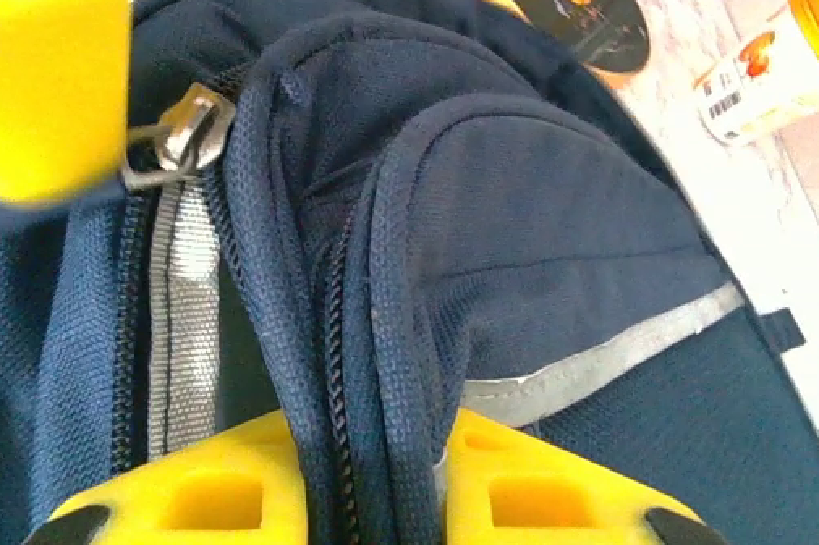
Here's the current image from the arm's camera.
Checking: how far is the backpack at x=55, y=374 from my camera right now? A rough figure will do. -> 90 mm.
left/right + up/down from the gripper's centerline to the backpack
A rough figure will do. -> Left: 46 mm; up: 12 mm.
